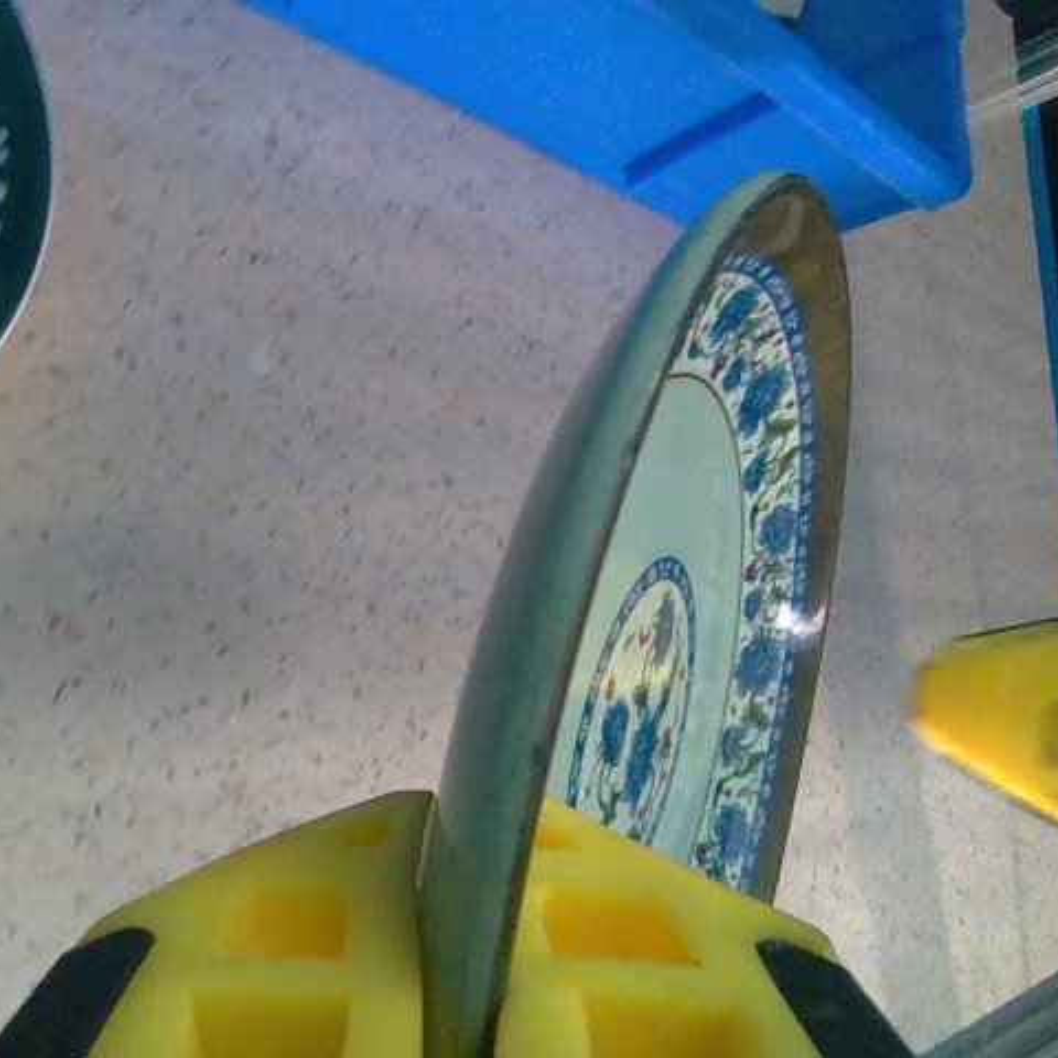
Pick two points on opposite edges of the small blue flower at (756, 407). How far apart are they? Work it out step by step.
Real size ≈ 1.3 cm
Opposite edges: (743, 435), (778, 365)
Apparent size = √((778 - 743)² + (435 - 365)²) = 78 px
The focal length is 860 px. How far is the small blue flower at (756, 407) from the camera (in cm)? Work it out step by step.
Distance from the camera = focal length · real size / apparent size = 860 · 1.3 / 78 = 14.3 cm
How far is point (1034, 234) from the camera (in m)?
0.688
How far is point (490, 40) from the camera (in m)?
0.265
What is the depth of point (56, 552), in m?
0.208
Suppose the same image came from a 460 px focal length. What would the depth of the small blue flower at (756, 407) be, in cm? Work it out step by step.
Distance from the camera = focal length · real size / apparent size = 460 · 1.3 / 78 = 7.7 cm
